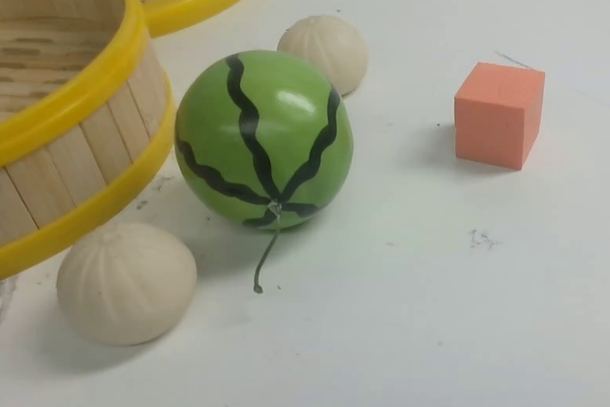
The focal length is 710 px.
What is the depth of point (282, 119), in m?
0.274
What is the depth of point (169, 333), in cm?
28.0
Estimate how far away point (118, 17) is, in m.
0.393
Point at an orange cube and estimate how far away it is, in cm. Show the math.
Position in the image: (498, 98)
Edges: (488, 163), (504, 65)
Apparent size = sqrt((504 - 488)^2 + (163 - 65)^2) = 99 px
Actual size ≈ 4.7 cm
Distance from the camera = focal length * actual size / apparent size = 710 * 4.7 / 99 = 33.7 cm
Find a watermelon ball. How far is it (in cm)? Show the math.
Position in the image: (262, 129)
Edges: (215, 63), (312, 216)
Apparent size = sqrt((312 - 215)^2 + (216 - 63)^2) = 181 px
Actual size ≈ 7.2 cm
Distance from the camera = focal length * actual size / apparent size = 710 * 7.2 / 181 = 28.2 cm
